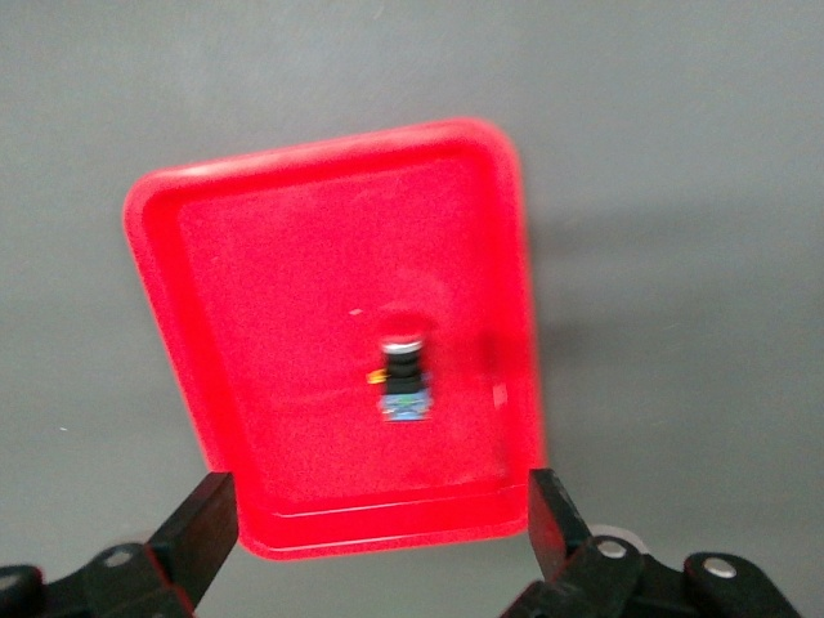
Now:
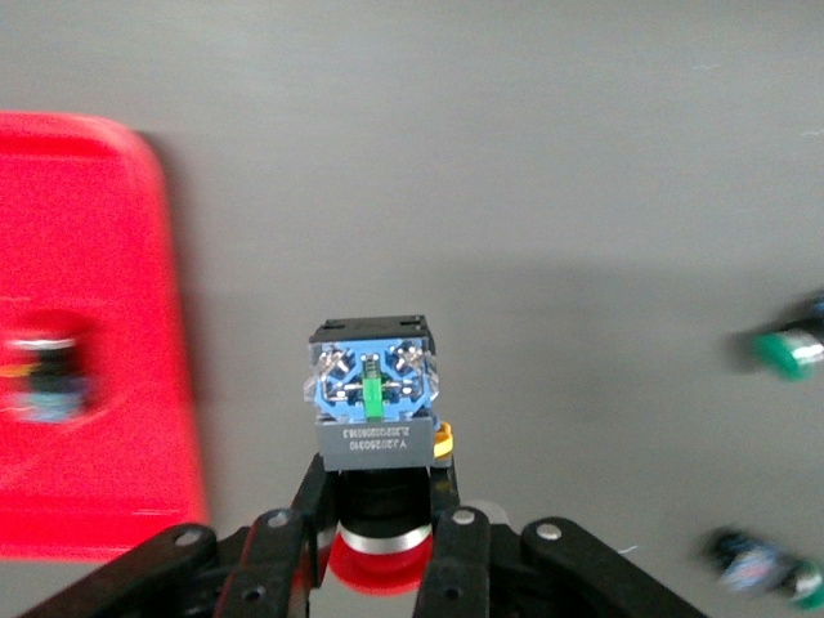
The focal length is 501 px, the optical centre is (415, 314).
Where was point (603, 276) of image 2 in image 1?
out of view
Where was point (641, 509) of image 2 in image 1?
out of view
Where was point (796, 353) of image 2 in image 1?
out of view
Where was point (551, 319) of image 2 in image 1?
out of view
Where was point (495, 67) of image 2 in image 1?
out of view
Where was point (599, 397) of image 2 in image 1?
out of view
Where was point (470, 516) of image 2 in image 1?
on the gripper
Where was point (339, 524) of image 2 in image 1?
moved
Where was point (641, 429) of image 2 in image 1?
out of view
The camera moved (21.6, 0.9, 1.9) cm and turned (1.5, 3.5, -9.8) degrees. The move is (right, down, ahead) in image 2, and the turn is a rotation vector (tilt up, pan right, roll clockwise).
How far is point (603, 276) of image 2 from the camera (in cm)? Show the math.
In image 1: out of view, so can't triangulate
Depth ~ 34.8 cm
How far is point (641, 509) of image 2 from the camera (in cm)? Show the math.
In image 1: out of view, so can't triangulate
Depth ~ 40.8 cm
